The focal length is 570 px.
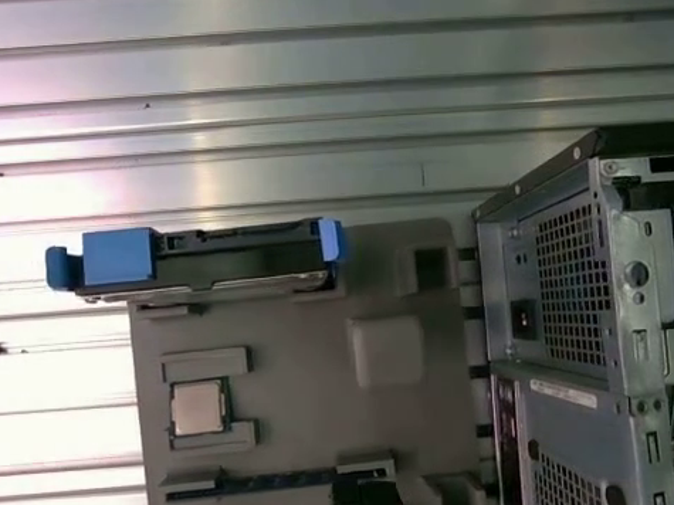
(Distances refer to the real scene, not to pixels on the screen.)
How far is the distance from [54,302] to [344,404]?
205 millimetres

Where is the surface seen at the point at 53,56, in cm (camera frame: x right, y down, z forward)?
(-19.5, -13.5, 38.9)

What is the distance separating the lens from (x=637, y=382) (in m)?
0.207

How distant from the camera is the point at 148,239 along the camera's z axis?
0.217m

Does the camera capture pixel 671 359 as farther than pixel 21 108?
No

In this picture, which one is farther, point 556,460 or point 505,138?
point 505,138

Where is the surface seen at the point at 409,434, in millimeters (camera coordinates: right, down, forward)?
(47, 120, 363)

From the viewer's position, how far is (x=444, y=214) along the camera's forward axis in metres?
0.387

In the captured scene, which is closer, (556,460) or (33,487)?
(556,460)

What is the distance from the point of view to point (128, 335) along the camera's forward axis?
0.369 metres

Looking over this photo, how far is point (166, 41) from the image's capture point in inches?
15.51

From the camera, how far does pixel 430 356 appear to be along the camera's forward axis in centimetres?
37.0

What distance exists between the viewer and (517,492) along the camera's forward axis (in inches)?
12.87

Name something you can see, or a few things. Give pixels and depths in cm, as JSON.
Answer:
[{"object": "disk", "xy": [207, 248], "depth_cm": 22.2}, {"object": "memory stick", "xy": [264, 481], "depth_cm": 34.7}, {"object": "processor chip", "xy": [199, 406], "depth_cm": 34.9}, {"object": "holder", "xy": [300, 368], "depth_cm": 36.4}]

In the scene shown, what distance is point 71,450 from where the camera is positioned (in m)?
0.359

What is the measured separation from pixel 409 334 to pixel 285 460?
115mm

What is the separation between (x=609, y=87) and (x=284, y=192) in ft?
0.785

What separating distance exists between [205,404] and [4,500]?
152mm
